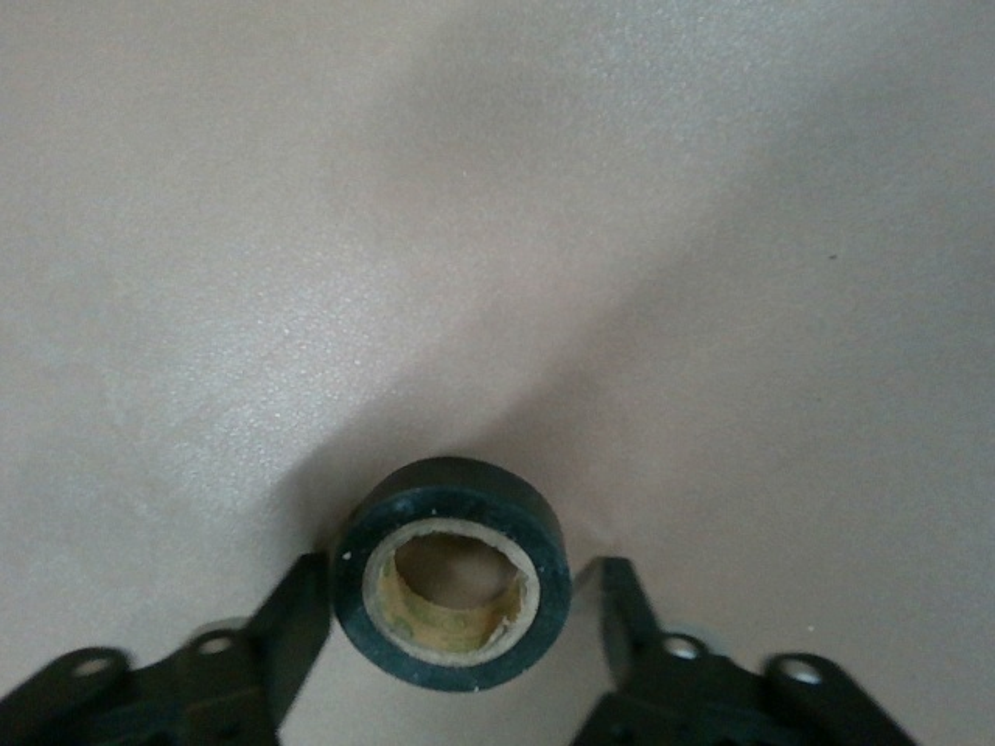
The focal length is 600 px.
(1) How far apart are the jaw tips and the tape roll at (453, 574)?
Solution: Approximately 2.2 cm.
